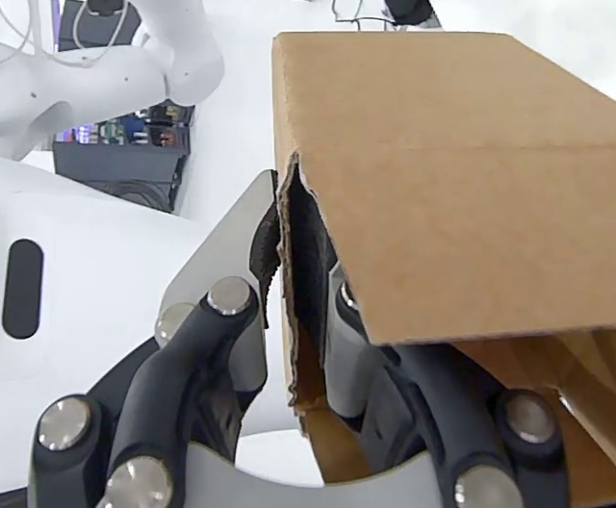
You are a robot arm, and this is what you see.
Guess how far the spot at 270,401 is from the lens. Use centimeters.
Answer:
45.6 cm
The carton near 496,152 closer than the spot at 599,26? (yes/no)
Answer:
Yes
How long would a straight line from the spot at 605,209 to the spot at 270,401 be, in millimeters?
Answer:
406 mm
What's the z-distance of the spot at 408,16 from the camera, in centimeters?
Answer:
120.1 cm
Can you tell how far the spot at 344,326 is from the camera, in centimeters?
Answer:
8.1 cm
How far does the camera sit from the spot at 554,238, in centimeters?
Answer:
8.4 cm
